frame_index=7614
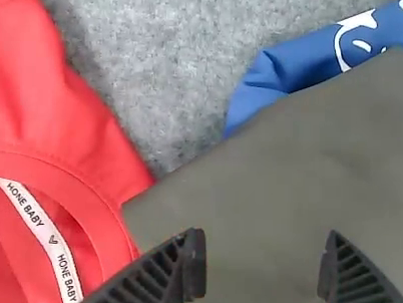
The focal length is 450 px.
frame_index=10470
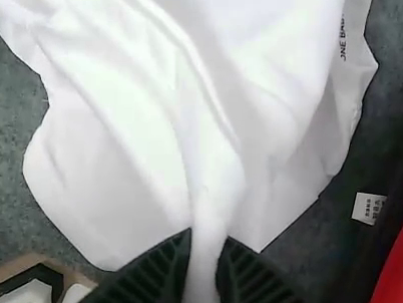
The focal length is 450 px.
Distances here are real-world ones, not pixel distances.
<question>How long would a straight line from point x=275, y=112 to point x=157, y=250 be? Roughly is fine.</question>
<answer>7 centimeters</answer>
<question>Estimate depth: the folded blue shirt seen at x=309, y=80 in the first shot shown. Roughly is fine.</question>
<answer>23 centimeters</answer>
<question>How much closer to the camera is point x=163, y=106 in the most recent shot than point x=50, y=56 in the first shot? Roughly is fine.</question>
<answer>7 centimeters</answer>
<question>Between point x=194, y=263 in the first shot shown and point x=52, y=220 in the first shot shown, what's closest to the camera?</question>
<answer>Point x=194, y=263 in the first shot shown</answer>
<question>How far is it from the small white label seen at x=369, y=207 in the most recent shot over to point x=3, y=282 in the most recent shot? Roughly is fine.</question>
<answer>18 centimeters</answer>
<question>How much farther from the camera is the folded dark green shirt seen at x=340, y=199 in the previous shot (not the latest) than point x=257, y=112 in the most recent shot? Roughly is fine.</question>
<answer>5 centimeters</answer>
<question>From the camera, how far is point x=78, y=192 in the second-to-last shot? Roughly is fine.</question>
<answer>23 centimeters</answer>
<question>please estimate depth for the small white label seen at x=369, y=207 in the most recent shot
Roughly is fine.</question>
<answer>21 centimeters</answer>
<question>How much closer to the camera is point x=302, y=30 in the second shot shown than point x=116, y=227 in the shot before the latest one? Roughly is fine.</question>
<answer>7 centimeters</answer>
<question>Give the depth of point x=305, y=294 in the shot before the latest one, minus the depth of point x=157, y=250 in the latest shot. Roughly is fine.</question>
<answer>9 centimeters</answer>
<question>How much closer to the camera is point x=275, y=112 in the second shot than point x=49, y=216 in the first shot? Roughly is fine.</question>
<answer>8 centimeters</answer>
